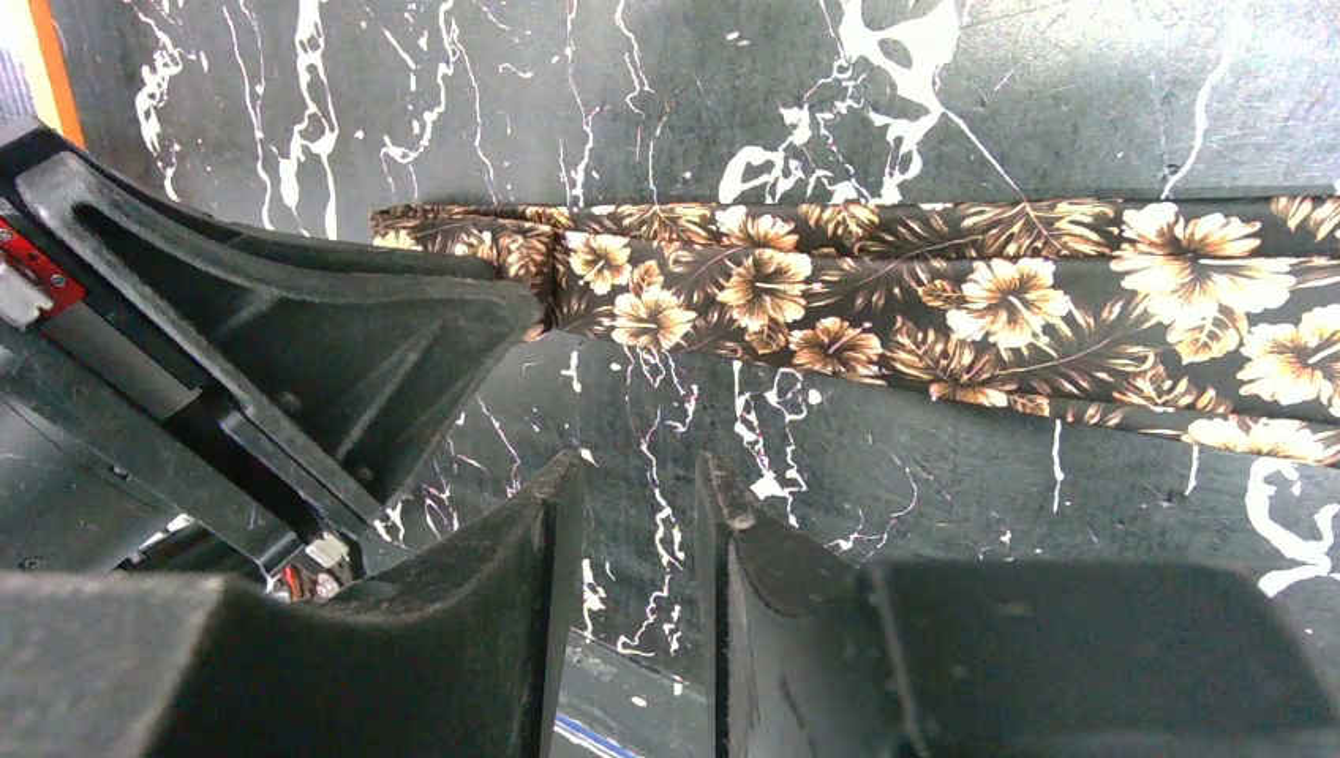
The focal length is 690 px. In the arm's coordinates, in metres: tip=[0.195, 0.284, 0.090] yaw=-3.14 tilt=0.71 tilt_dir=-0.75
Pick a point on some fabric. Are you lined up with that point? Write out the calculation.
Fabric: pixel (1136, 316)
Going straight down, the gripper lands at: (761, 369)
Error right in the image ≈ 0.087 m
Error up in the image ≈ 0.031 m
Image right, in the arm's axes = (cos(yaw), sin(yaw)) = (cos(-3.14), sin(-3.14)) = (-1.000, -0.002)
Image up, in the arm's axes = (-sin(yaw), cos(yaw)) = (0.002, -1.000)
Move = error right × image right + error up × image up = 0.087 × (-1.000, -0.002) + 0.031 × (0.002, -1.000) = (-0.087, -0.031) m
Goal = tip + move = (0.195, 0.284) + (-0.087, -0.031) = (0.108, 0.253) m
Distance to move = √((-0.087)² + (-0.031)²) = 0.092 m
Lined up (within 0.02 m)? 0.092 ≥ 0.02, so no
